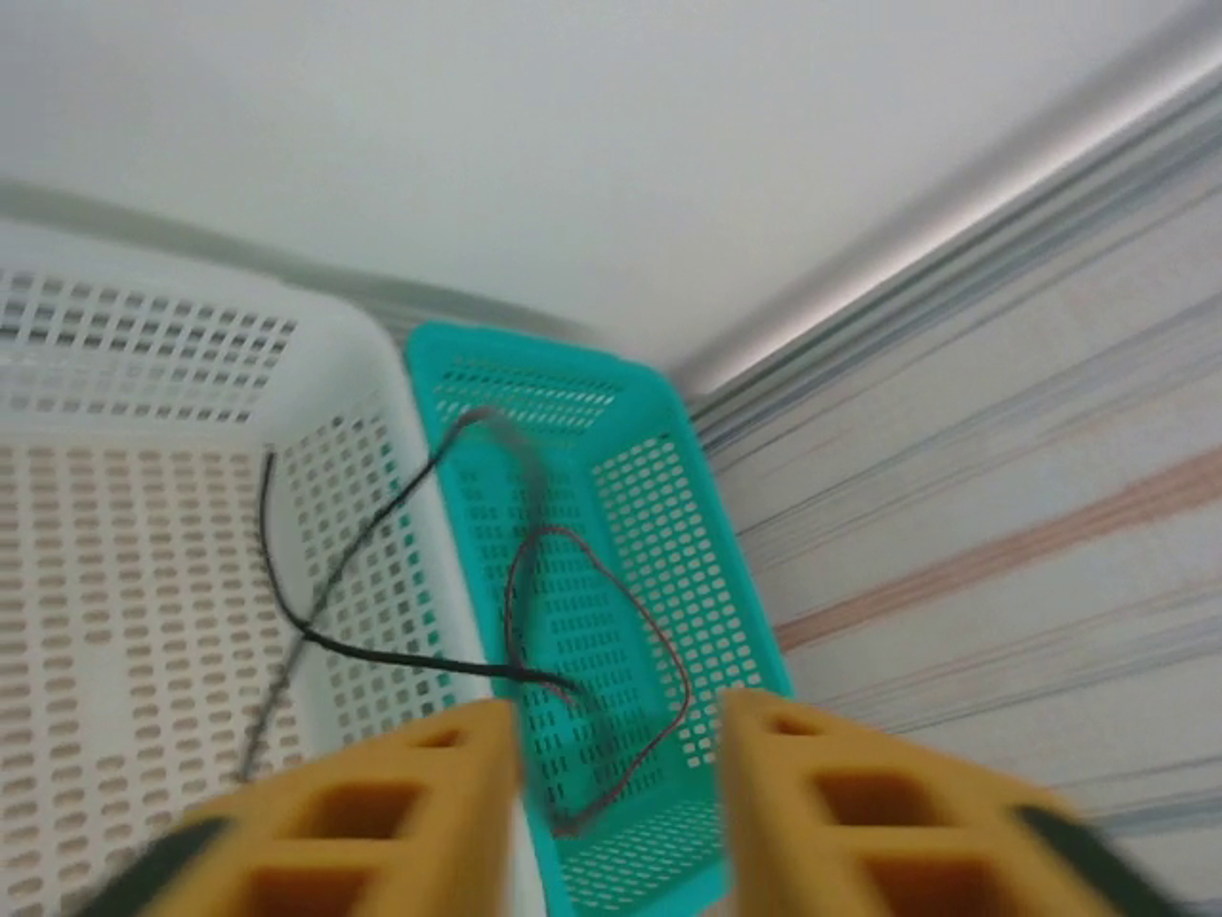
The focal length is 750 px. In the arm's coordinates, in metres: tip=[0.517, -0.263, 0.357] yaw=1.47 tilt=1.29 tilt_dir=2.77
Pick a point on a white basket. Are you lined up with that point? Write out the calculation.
White basket: at (115, 574)
Going straight down, the gripper lands: below the image
Offset right in the image ≈ -0.028 m
Offset up in the image ≈ 0.155 m
Image right, in the arm's axes = (cos(yaw), sin(yaw)) = (cos(1.47), sin(1.47)) = (0.101, 0.995)
Image up, in the arm's axes = (-sin(yaw), cos(yaw)) = (-0.995, 0.101)
Move = offset right × image right + offset up × image up = -0.028 × (0.101, 0.995) + 0.155 × (-0.995, 0.101) = (-0.157, -0.012) m
Goal = tip + move = (0.517, -0.263) + (-0.157, -0.012) = (0.360, -0.275) m
Length of the move = √((-0.157)² + (-0.012)²) = 0.157 m
Lined up (within 0.02 m)? 0.157 ≥ 0.02, so no
